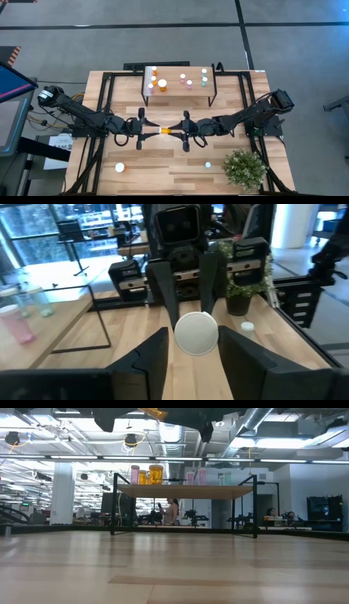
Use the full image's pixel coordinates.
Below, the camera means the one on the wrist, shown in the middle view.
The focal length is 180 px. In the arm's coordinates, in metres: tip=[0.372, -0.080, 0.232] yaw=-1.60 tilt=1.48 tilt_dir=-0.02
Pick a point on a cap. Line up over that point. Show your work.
Cap: pixel (195, 333)
Spot straight below the gripper: (192, 334)
Offset right in the picture ≈ 0.001 m
Offset up in the picture ≈ -0.006 m
Picture right, in the arm's axes = (cos(yaw), sin(yaw)) = (cos(-1.60), sin(-1.60)) = (-0.029, -1.000)
Picture up, in the arm's axes = (-sin(yaw), cos(yaw)) = (1.000, -0.029)
Move = offset right · picture right + offset up · picture up = 0.001 · (-0.029, -1.000) + (-0.006) · (1.000, -0.029) = (-0.006, -0.001) m
Goal = tip + move = (0.372, -0.080) + (-0.006, -0.001) = (0.366, -0.081) m
Distance to move = √((-0.006)² + (-0.001)²) = 0.006 m
Lined up already (within 0.02 m)? 0.006 < 0.02, so yes
